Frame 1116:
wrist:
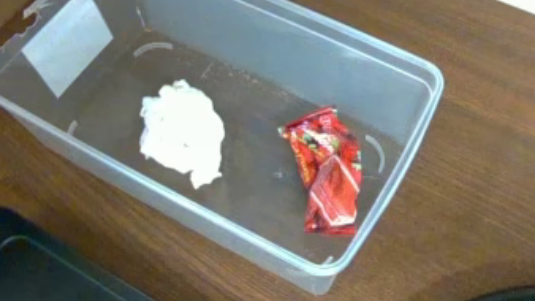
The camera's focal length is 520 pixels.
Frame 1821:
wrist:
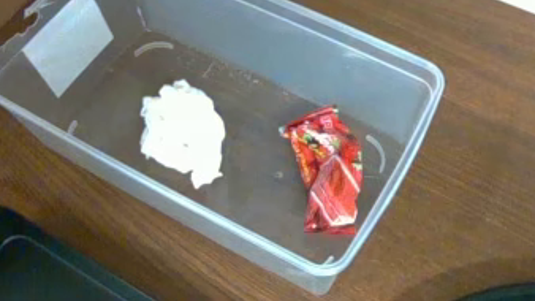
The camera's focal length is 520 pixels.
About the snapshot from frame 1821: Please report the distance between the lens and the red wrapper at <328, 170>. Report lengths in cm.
41.7
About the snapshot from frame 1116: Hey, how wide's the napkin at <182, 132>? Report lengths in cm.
7.0
